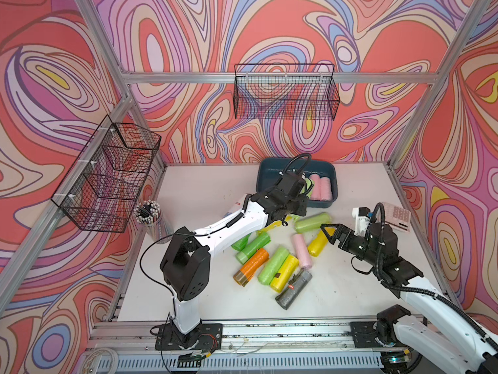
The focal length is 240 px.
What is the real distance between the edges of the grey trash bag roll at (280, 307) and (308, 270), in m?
0.153
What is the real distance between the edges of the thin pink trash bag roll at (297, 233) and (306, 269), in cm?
13.7
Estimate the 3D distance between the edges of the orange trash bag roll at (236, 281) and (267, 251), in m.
0.151
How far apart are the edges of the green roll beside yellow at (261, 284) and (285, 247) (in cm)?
15.3
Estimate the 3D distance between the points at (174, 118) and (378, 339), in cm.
111.5
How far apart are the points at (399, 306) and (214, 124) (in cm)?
96.6
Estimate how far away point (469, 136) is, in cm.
78.5
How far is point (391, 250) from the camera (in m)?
0.608
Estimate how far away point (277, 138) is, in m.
1.156
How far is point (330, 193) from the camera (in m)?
1.061
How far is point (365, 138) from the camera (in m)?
1.154
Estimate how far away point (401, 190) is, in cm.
117.9
